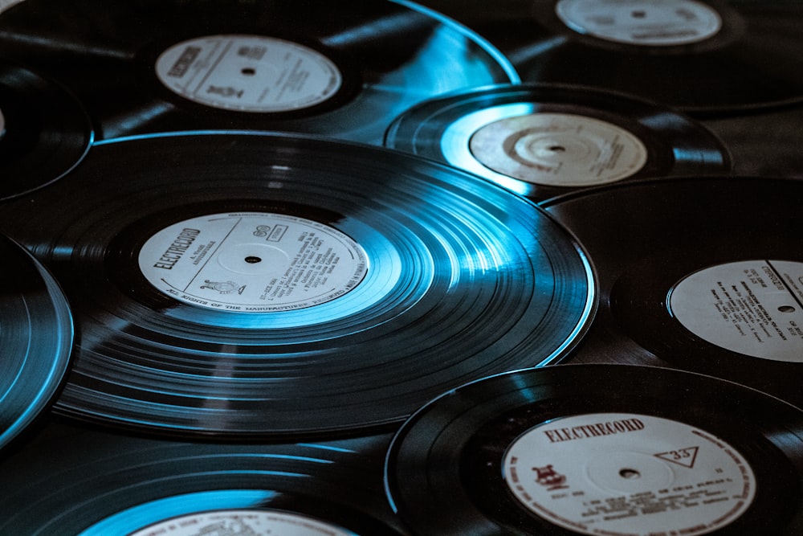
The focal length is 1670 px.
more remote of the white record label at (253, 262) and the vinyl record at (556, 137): The vinyl record.
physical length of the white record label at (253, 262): 10.0 cm.
